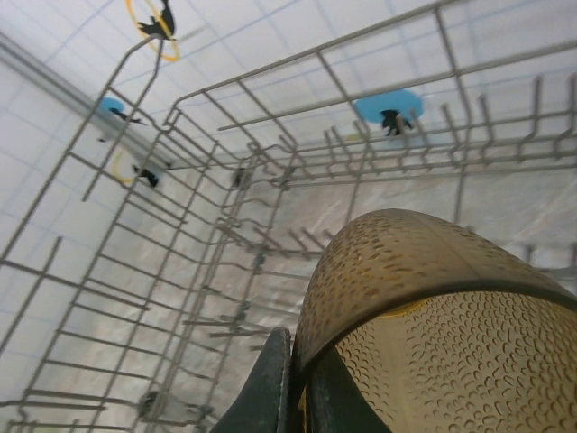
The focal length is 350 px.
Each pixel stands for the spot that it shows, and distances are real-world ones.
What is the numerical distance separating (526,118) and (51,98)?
0.76 meters

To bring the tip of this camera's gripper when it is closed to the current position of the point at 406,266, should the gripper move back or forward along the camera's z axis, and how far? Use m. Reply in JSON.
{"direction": "back", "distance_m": 0.017}

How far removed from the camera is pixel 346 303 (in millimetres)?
78

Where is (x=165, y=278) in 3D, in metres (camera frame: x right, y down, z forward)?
(-0.208, 0.101, 0.579)

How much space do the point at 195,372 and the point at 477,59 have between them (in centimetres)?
47.0

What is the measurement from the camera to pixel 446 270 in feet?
0.24

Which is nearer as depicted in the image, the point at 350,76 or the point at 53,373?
the point at 350,76

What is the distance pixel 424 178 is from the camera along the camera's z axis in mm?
388

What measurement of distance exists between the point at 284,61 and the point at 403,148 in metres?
0.18

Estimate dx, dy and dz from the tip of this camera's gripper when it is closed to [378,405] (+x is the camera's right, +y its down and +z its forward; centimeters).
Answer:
(2.5, 2.5, 1.6)

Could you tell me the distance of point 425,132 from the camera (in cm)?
36.7

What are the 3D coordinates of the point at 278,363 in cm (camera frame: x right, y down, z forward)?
(-0.3, 3.0, 7.1)

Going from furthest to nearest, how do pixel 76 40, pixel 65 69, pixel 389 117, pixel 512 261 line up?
1. pixel 65 69
2. pixel 76 40
3. pixel 389 117
4. pixel 512 261

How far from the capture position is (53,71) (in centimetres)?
63.8

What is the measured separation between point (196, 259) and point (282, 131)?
0.783 feet

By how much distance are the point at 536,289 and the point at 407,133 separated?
1.350 ft

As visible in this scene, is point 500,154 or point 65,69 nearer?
point 500,154

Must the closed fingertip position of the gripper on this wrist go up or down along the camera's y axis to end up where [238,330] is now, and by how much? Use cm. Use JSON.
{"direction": "down", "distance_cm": 9.4}

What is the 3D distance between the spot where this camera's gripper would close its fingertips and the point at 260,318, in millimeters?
343

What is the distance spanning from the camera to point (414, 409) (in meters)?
0.11

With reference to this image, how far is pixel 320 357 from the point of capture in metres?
0.07

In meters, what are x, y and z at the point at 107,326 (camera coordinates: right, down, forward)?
(-0.322, 0.191, 0.612)

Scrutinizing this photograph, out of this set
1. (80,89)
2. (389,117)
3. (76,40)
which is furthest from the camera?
(80,89)

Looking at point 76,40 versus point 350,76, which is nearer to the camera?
point 350,76

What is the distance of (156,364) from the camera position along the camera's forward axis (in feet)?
1.61

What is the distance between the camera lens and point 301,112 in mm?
482

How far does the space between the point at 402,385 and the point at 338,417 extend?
0.247ft
